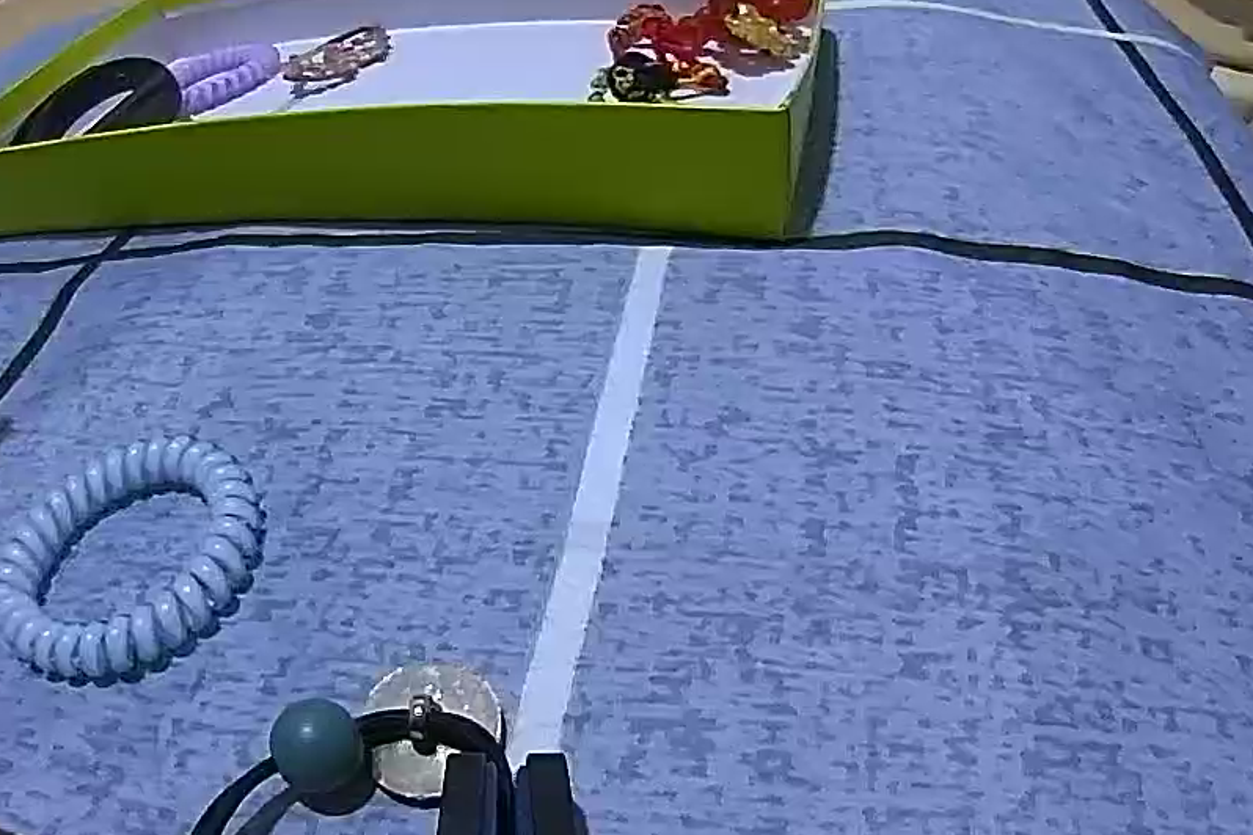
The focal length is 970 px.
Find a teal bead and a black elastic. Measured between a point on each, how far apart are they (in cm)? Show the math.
Teal bead: at (313, 746), depth ≈ 12.8 cm
Black elastic: at (148, 93), depth ≈ 28.7 cm
Offset in the image plane ≈ 20.1 cm
Depth offset = 28.7 - 12.8 = 15.9 cm
Distance = √(offset in the image plane² + depth offset²) = √(20.1² + 15.9²) = 25.6 cm
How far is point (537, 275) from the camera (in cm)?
20.7
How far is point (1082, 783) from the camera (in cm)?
11.2
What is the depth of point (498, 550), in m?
0.159
